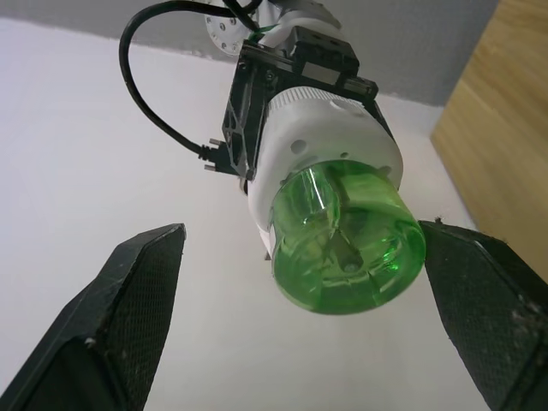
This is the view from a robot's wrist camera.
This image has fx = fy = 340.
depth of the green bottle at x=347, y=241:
9.8 cm
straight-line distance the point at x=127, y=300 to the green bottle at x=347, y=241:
6.1 cm
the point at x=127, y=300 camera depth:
6.4 cm
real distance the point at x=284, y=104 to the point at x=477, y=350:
9.3 cm
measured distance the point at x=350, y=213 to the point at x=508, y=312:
4.3 cm
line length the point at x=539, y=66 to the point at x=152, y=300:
44.2 cm
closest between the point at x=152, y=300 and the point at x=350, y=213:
the point at x=152, y=300
